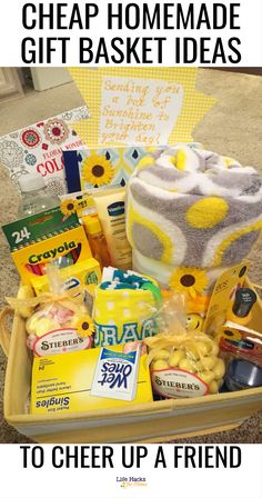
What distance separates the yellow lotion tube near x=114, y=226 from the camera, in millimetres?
~1001 millimetres.
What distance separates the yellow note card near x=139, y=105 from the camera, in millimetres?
~975 millimetres.
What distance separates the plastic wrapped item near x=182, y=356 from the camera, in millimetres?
~904 millimetres.
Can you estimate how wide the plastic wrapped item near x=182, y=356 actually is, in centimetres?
~9.4 centimetres.
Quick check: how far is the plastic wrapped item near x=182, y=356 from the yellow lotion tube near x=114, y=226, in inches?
~8.7 inches.
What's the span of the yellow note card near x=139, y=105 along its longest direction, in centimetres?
~18.2 centimetres.
